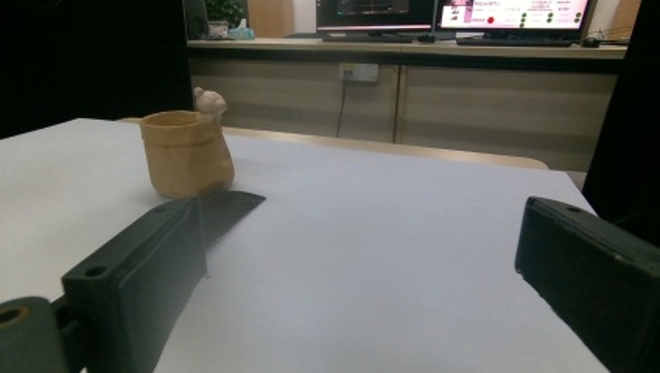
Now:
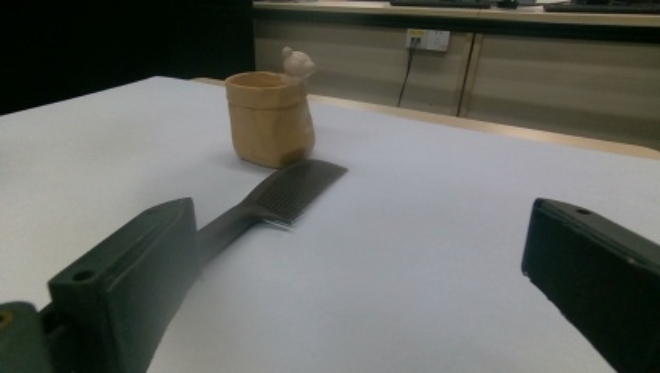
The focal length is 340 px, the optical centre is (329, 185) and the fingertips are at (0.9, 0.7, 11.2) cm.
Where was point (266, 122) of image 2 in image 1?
[181, 158]
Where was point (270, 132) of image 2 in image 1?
[185, 168]
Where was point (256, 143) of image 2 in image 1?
[172, 179]
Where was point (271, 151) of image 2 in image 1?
[188, 186]
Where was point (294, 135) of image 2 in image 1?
[211, 169]
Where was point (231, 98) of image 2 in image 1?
[145, 138]
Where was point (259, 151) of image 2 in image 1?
[176, 187]
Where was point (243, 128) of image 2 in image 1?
[159, 165]
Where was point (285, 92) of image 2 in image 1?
[198, 129]
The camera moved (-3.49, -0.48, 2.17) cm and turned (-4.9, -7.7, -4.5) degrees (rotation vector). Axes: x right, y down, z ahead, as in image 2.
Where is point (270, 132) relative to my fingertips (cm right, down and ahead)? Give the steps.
Match in image 1: (185, 168)
Lens distortion: small
With the camera's turn undone = (185, 168) rotated by (4.9, 7.7, 4.5) degrees = (238, 131)
Shift in x = 238 − 270 = -32 px
Pixels from centre = 238 − 329 = -91 px
Depth = (focal length × move right − pixels from centre × move ahead) ÷ shift = (340 × (-3.49) − (-91) × 2.17) ÷ (-32) = (-1186.6 − (-197.47)) ÷ (-32) = -989.13 ÷ (-32) = 30.9 cm
Right of the camera = (x − centre x) × depth ÷ focal length = (270 − 329) × 30.9 ÷ 340 = -5.4 cm
Down from the camera = (y − centre y) × depth ÷ focal length = (132 − 185) × 30.9 ÷ 340 = -4.8 cm
From the fingertips = (right, down, depth) − fingertips = (-5.4, -4.8, 30.9) − (0.9, 0.7, 11.2) = (-6.3, -5.5, 19.7) cm
Would the fingertips close on that exact spot? no
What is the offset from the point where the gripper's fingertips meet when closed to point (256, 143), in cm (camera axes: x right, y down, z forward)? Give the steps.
Match in image 1: (172, 179)
Lens distortion: small
With the camera's turn undone = (172, 179) rotated by (4.9, 7.7, 4.5) degrees = (226, 141)
Shift in x = 226 − 256 = -30 px
Pixels from centre = 226 − 329 = -103 px
Depth = (focal length × move right − pixels from centre × move ahead) ÷ shift = (340 × (-3.49) − (-103) × 2.17) ÷ (-30) = (-1186.6 − (-223.51)) ÷ (-30) = -963.09 ÷ (-30) = 32.1 cm
Right of the camera = (x − centre x) × depth ÷ focal length = (256 − 329) × 32.1 ÷ 340 = -6.9 cm
Down from the camera = (y − centre y) × depth ÷ focal length = (143 − 185) × 32.1 ÷ 340 = -4.0 cm
From the fingertips = (right, down, depth) − fingertips = (-6.9, -4.0, 32.1) − (0.9, 0.7, 11.2) = (-7.8, -4.7, 20.9) cm
Would the fingertips close on that exact spot? no
